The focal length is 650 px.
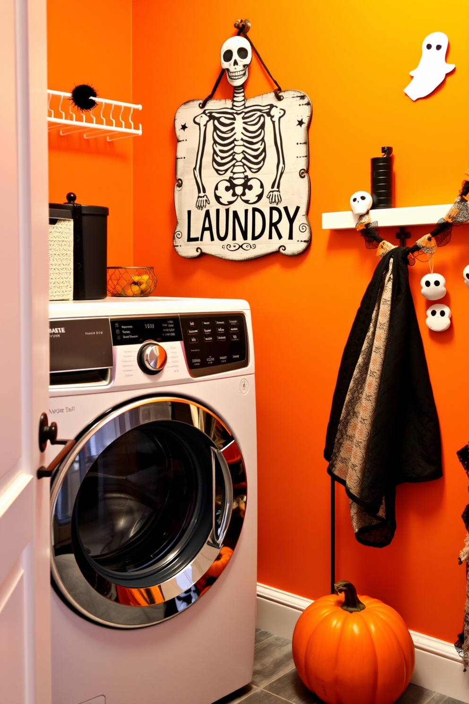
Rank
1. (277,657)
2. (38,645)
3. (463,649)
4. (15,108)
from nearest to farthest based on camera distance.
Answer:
(15,108), (38,645), (463,649), (277,657)

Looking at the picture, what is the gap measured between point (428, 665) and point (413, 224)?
1233mm

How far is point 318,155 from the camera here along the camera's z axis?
6.61 feet

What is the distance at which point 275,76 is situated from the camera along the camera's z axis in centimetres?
209

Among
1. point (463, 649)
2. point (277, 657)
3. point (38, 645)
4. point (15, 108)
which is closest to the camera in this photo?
point (15, 108)

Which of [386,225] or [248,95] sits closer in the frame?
[386,225]

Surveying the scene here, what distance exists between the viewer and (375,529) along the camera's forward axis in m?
1.81

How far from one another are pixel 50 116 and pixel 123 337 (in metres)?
1.12

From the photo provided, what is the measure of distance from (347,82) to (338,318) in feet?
2.28

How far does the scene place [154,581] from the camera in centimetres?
157

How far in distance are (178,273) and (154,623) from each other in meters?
1.28

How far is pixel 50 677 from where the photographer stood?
111 centimetres

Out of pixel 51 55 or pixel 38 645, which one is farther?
pixel 51 55

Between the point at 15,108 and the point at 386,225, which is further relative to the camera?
the point at 386,225

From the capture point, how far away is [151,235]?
8.19 feet

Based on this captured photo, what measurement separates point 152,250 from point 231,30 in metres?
0.81

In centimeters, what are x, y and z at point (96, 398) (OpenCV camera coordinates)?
(-30, 10, 142)

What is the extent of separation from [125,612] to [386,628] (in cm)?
69

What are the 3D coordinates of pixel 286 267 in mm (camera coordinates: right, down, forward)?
(169, -273, 2113)

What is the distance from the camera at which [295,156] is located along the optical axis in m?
2.05

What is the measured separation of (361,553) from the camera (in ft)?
6.47

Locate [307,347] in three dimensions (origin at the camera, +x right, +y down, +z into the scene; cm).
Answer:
(23, -1, 208)

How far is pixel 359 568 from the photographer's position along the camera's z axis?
1.98 meters
